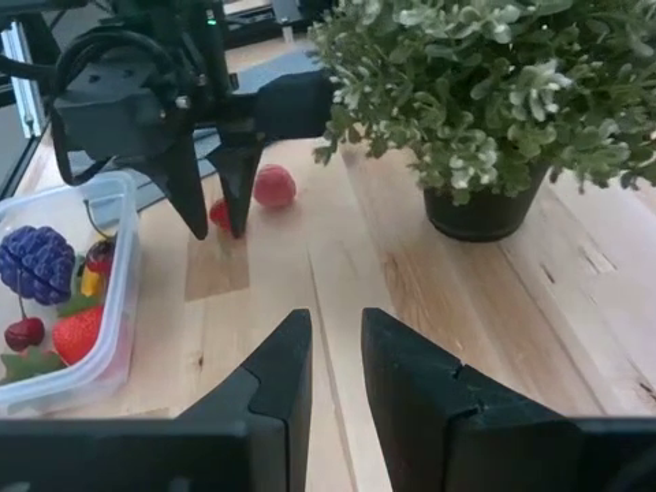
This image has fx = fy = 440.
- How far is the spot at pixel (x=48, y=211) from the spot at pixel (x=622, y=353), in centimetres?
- Around 37.7 centimetres
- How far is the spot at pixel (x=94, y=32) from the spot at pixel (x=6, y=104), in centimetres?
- Around 48.8 centimetres
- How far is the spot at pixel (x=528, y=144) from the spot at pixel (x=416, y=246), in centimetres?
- Around 13.7 centimetres
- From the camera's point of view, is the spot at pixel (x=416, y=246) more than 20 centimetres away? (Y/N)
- Y
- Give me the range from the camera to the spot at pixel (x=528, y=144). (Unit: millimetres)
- Around 172 millimetres
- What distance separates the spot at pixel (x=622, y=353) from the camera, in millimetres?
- Around 236 millimetres
